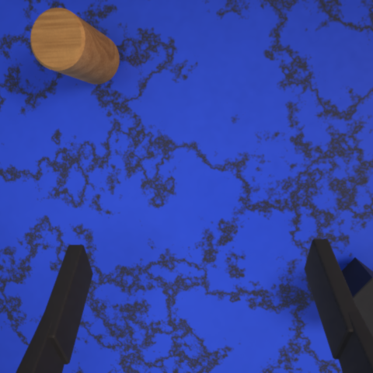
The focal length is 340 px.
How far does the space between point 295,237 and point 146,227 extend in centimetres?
10.2

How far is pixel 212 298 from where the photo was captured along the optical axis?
0.794ft

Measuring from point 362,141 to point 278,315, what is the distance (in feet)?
0.417

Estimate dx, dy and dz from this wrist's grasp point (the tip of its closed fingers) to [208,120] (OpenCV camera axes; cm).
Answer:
(1.0, -7.1, 9.2)

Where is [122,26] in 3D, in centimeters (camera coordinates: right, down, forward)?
(-4.3, -10.6, 23.0)

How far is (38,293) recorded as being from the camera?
0.269m

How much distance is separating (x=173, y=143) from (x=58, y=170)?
0.088 m

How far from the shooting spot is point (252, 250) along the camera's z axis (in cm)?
23.2

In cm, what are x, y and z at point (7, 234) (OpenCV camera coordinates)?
(-13.8, 3.7, 26.8)

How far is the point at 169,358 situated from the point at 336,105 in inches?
8.27

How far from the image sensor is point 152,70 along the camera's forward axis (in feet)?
0.753

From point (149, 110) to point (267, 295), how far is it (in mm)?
149

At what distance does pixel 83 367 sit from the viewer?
27.0 centimetres

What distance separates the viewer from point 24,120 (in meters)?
0.252

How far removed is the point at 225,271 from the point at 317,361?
0.087m

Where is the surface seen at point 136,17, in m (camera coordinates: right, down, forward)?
(-0.033, -0.111, 0.227)

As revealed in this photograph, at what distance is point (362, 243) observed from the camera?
0.218m

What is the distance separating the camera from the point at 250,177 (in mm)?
226

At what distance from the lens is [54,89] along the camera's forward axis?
0.245 meters
